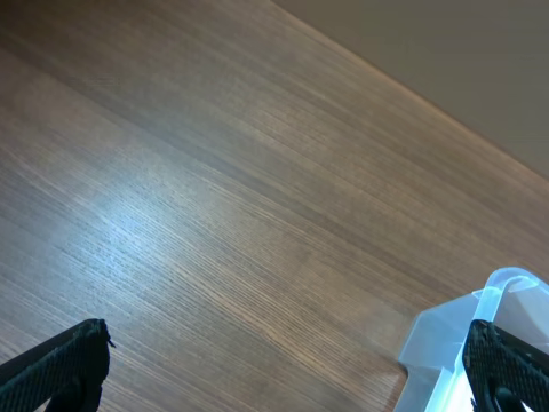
1. The surface at (10, 112) to the surface at (164, 21), how far? Report lengths in inches. Number only.
8.2
2. Is it the case that the surface at (10, 112) lies farther from the camera than the surface at (508, 311)?
Yes.
3. Depth difference? the surface at (164, 21) vs. the surface at (183, 280). Report lengths in inches. Number only.
4.3
4. Checking: how far is the surface at (102, 153) from my camera right now? Report lengths in inches. Number only.
15.7
